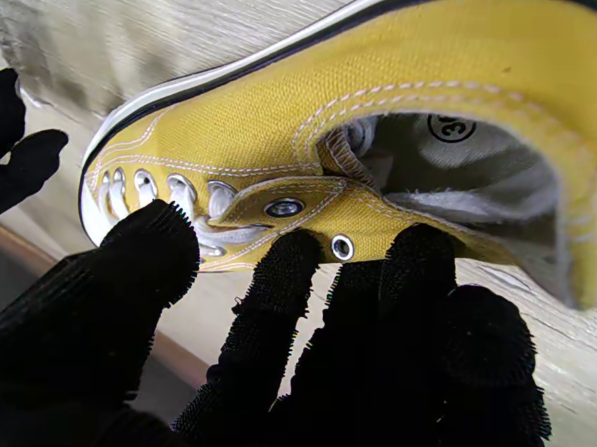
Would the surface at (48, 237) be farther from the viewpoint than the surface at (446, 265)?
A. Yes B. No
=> A.
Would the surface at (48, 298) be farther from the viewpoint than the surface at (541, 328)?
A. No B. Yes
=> A.
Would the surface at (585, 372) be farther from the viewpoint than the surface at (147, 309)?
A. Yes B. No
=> A.
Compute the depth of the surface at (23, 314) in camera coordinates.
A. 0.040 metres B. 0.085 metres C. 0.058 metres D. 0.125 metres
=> C.
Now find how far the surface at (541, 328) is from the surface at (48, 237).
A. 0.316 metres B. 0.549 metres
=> B.
